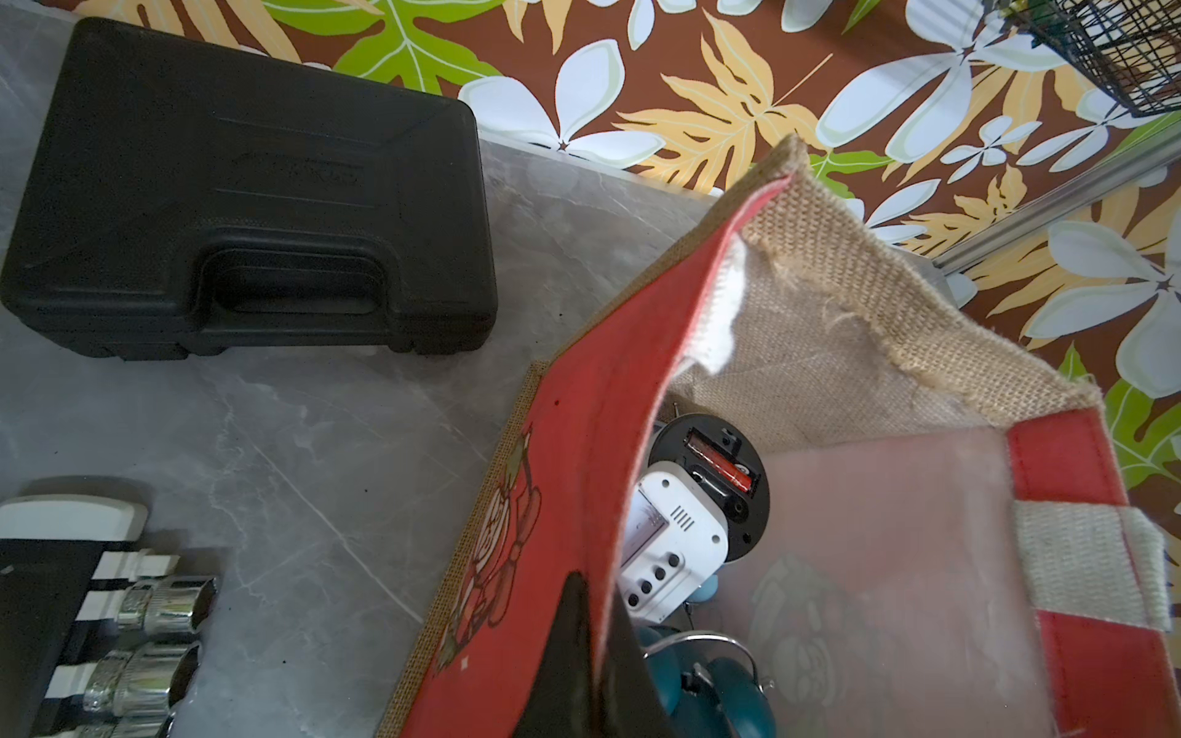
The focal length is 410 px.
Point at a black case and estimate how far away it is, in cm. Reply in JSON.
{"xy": [256, 198], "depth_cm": 24.2}
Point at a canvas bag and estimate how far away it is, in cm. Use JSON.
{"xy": [1002, 621], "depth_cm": 17.4}
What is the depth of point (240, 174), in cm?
24.3
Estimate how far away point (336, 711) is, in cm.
22.7
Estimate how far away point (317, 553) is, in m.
0.248
